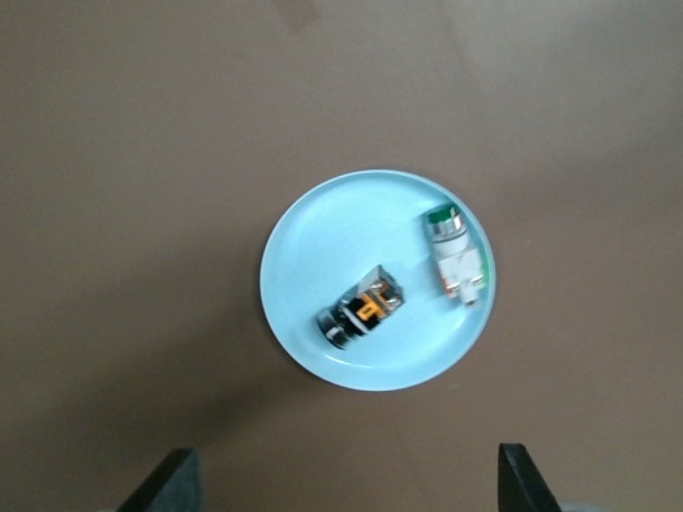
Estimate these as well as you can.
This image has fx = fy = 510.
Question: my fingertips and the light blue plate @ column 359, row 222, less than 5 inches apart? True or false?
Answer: false

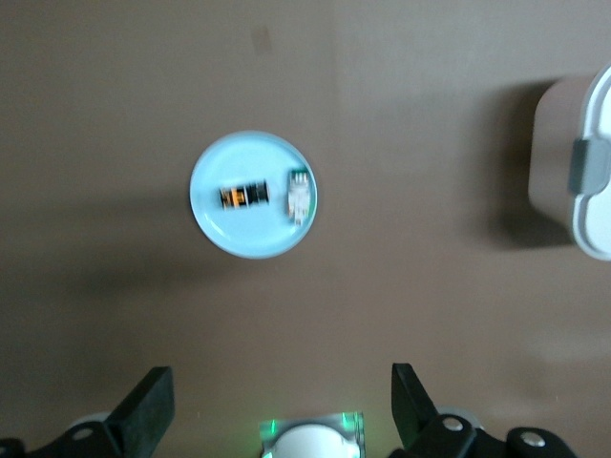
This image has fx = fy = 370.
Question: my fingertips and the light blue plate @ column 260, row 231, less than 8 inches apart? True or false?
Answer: false

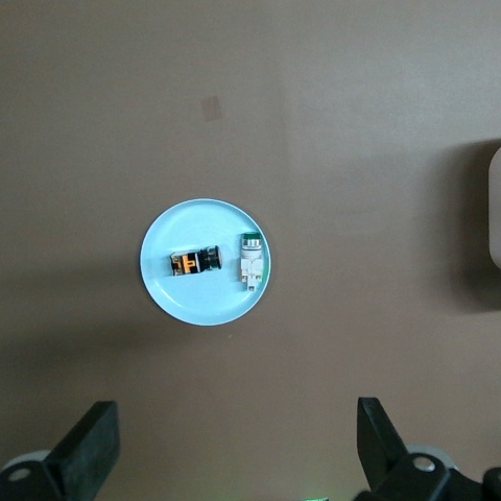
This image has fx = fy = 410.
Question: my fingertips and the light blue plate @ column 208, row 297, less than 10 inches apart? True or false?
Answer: false

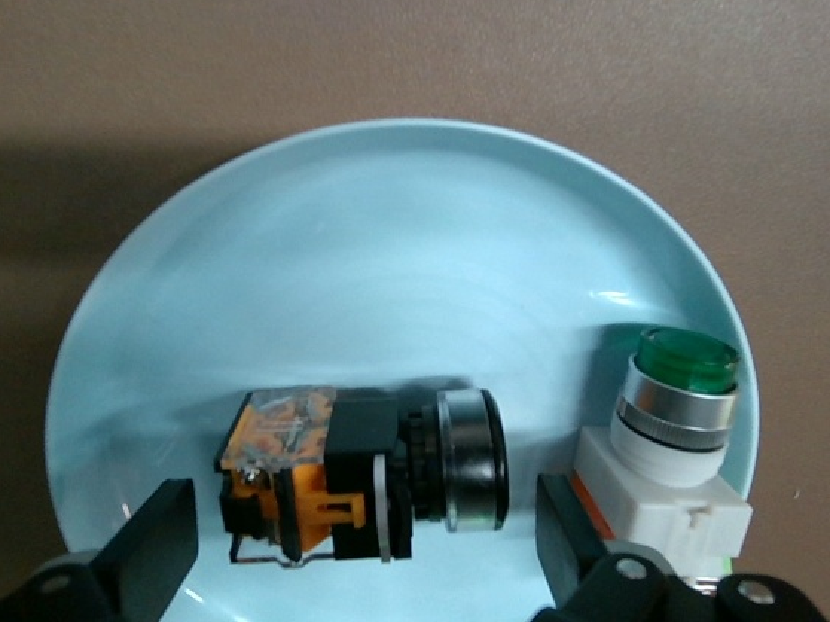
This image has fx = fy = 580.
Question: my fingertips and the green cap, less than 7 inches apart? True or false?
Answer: true

